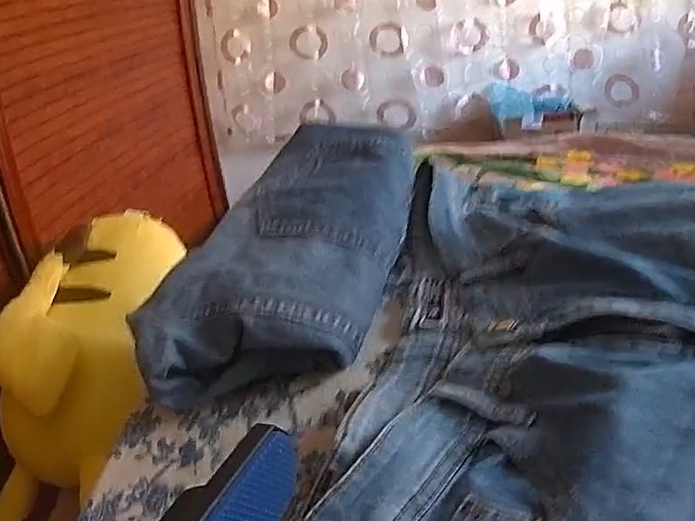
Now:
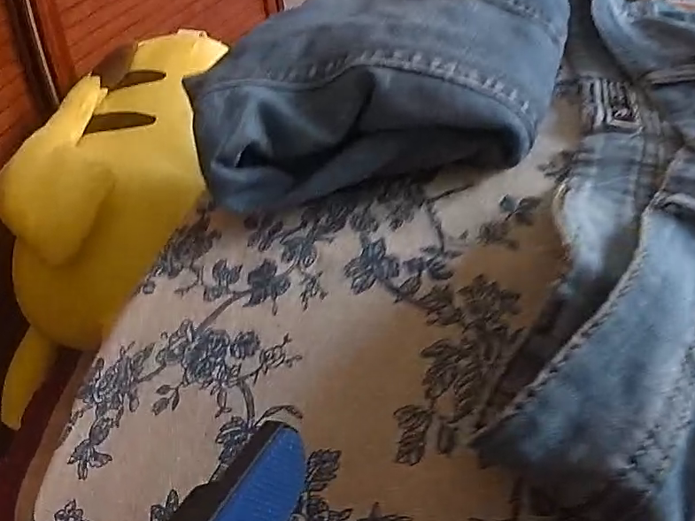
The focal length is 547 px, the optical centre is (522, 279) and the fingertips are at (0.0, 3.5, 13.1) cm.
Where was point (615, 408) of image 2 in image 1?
out of view
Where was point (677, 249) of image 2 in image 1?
[428, 430]
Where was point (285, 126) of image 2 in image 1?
[192, 351]
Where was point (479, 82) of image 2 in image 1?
[312, 316]
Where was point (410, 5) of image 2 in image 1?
[272, 250]
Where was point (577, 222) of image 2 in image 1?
[359, 417]
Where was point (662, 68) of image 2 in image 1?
[472, 267]
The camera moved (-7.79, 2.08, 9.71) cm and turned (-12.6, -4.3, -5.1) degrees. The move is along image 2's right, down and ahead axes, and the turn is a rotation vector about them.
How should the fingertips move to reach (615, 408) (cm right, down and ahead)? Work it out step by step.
In image 1: out of view, so can't triangulate
Depth ≈ 11.8 cm
Right of the camera ≈ 2.1 cm
Down from the camera ≈ 2.9 cm
From the fingertips = (right, down, depth) - fingertips = (2.1, 2.9, 11.8) - (0.0, 3.5, 13.1) = (2.1, -0.6, -1.3) cm
Between the fingers? maybe
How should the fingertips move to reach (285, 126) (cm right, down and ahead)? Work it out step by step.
In image 1: (192, 351)
Lens distortion: too large to triangulate
Depth ≈ 18.1 cm
Right of the camera ≈ -8.6 cm
Down from the camera ≈ -5.6 cm
From the fingertips = (right, down, depth) - fingertips = (-8.6, -5.6, 18.1) - (0.0, 3.5, 13.1) = (-8.6, -9.1, 5.0) cm
Between the fingers? no
